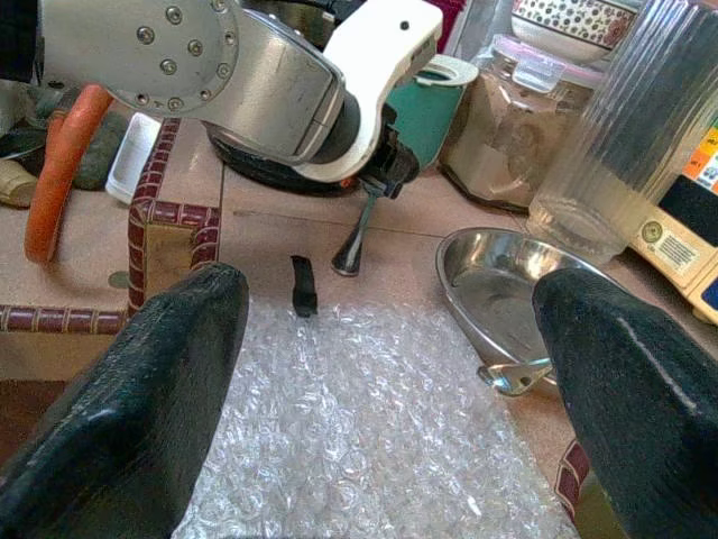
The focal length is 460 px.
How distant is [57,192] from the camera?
30.1cm

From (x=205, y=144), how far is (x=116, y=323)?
173 millimetres

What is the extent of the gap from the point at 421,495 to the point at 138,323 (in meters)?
0.143

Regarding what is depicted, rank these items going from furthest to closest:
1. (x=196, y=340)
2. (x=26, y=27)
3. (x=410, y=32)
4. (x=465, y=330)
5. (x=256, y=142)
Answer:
(x=465, y=330)
(x=410, y=32)
(x=256, y=142)
(x=26, y=27)
(x=196, y=340)

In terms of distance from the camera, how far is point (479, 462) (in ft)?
0.620

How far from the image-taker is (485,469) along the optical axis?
0.186 meters

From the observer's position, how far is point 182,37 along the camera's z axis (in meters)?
0.152

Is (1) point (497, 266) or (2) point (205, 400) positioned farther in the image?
(1) point (497, 266)

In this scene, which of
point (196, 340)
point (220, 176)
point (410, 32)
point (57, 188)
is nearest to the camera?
point (196, 340)

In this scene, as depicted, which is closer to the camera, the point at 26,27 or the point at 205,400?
the point at 205,400

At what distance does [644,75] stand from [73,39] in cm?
37.2

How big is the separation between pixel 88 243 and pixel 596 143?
0.459 meters

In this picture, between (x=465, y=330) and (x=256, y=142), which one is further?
(x=465, y=330)

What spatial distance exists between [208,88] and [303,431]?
0.137 meters

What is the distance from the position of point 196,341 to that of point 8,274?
39.3cm

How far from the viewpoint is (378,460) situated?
0.178 metres

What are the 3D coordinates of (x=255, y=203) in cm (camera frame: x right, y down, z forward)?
(-7.9, -4.6, 34.6)

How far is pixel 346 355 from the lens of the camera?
22.1cm

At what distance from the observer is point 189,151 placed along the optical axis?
0.389 metres

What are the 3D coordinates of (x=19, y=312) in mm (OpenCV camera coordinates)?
(-257, 38, 339)

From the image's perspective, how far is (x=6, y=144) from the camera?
1.538ft

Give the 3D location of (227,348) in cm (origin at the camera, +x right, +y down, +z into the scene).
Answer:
(-2.5, 1.6, 8.5)

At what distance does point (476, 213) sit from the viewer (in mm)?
435
